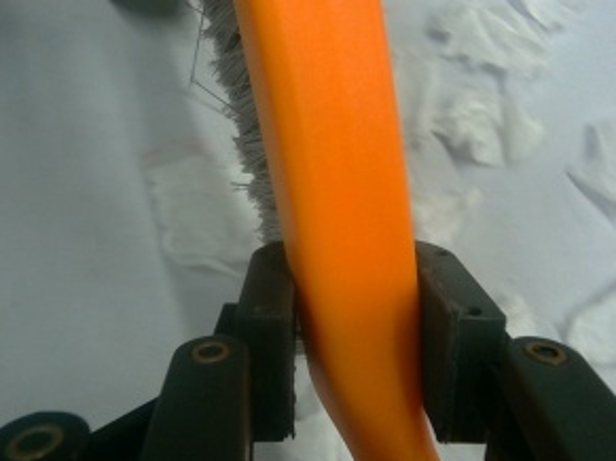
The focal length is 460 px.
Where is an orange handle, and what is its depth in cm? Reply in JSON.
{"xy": [314, 41], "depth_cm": 7.2}
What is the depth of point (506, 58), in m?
0.232
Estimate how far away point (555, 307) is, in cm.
19.4
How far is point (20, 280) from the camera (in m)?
0.187
